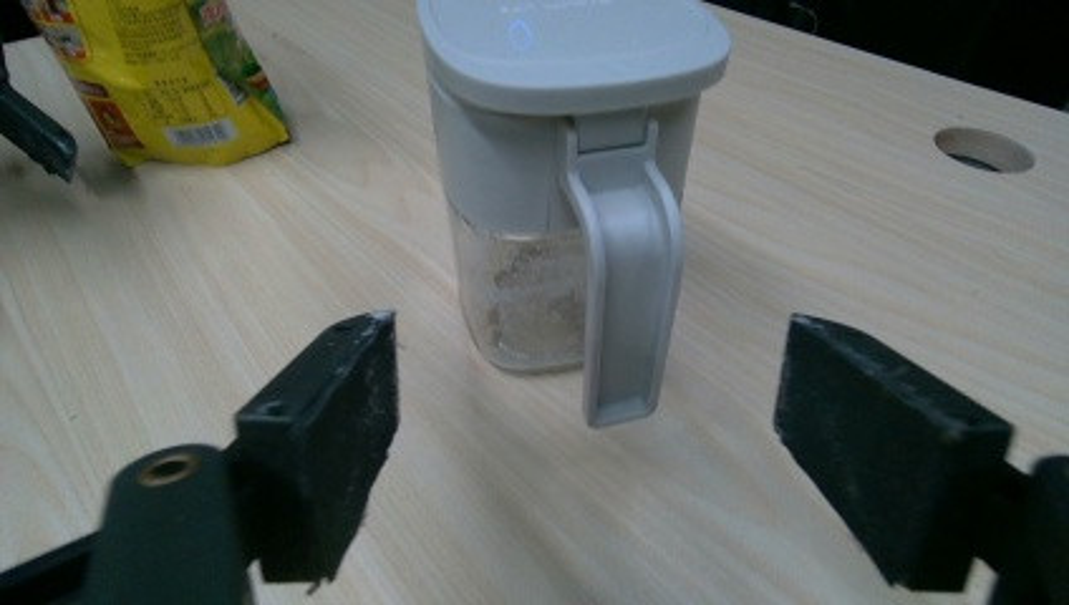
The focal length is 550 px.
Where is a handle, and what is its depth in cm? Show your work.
Position in the image: (618, 190)
Edges: (589, 275), (680, 266)
Size in pixels = √((680 − 589)² + (275 − 266)²) = 91 px
True size ≈ 2.1 cm
Distance from the camera = focal length × true size ÷ size in pixels = 550 × 2.1 ÷ 91 = 12.7 cm
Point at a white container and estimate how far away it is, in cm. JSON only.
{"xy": [568, 79], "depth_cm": 11.6}
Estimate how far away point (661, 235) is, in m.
0.127
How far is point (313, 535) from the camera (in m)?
0.068
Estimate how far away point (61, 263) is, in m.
0.246
